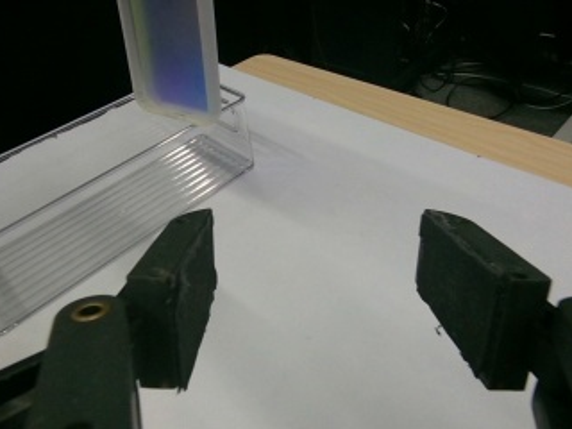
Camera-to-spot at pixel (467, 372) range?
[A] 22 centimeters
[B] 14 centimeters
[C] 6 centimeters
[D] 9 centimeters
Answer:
[A]
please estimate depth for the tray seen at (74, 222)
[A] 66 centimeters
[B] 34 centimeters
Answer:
[B]
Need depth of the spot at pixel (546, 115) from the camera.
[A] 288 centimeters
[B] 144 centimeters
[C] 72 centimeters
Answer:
[B]
